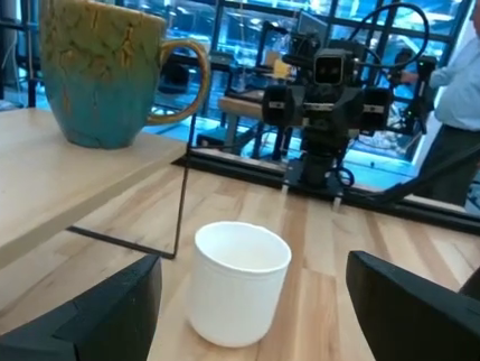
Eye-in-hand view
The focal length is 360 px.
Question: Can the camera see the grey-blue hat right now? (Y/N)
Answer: N

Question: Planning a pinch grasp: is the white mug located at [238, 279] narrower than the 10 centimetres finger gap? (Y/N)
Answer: Y

